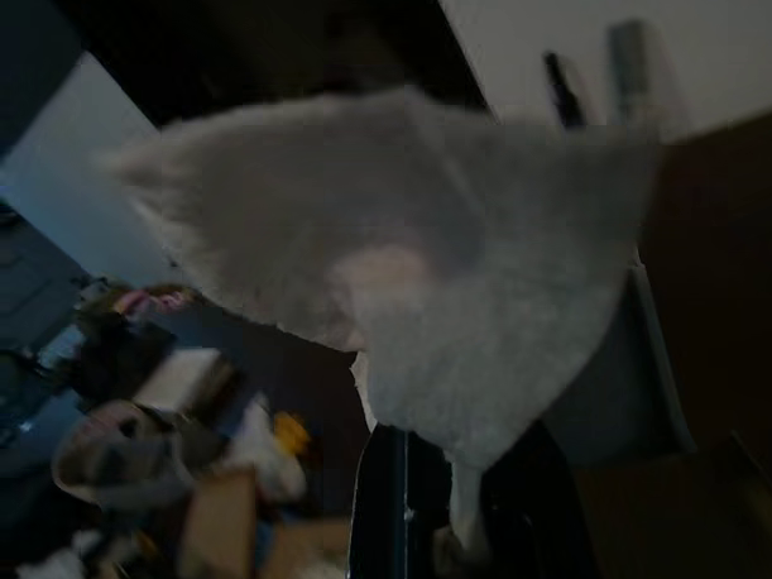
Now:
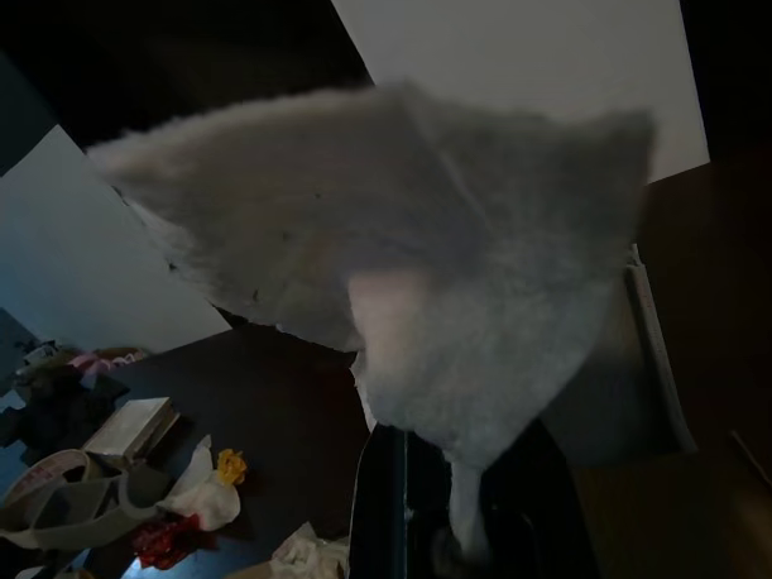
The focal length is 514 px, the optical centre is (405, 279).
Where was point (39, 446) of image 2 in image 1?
[92, 395]
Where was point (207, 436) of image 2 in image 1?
[259, 393]
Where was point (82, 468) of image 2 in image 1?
[135, 421]
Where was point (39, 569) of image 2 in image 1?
[97, 534]
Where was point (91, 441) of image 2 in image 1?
[142, 393]
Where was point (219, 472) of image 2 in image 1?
[276, 437]
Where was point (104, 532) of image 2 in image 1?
[159, 494]
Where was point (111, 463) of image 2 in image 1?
[164, 417]
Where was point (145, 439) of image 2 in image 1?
[197, 393]
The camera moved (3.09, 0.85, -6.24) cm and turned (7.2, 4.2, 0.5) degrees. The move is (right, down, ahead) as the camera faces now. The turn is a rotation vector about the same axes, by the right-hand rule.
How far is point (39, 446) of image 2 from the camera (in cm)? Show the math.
Match in image 1: (92, 395)
Lens distortion: small
With the camera's turn undone = (92, 395) rotated by (-7.2, -4.2, -0.5) degrees = (25, 476)
Disparity in y = 476 − 446 = 30 px
Pixels from centre = 476 − 279 = 197 px
Depth = (focal length × move down − pixels from centre × move ahead) / disparity = (514 × 0.85 − 197 × (-6.24)) / 30 = (436.9 − (-1229.28)) / 30 = 1666.18 / 30 = 55.5 cm
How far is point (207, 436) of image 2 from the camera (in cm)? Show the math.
Match in image 1: (259, 393)
Lens distortion: small
With the camera's turn undone = (259, 393) rotated by (-7.2, -4.2, -0.5) degrees = (212, 468)
Disparity in y = 468 − 436 = 32 px
Pixels from centre = 468 − 279 = 189 px
Depth = (focal length × move down − pixels from centre × move ahead) / disparity = (514 × 0.85 − 189 × (-6.24)) / 32 = (436.9 − (-1179.36)) / 32 = 1616.26 / 32 = 50.5 cm
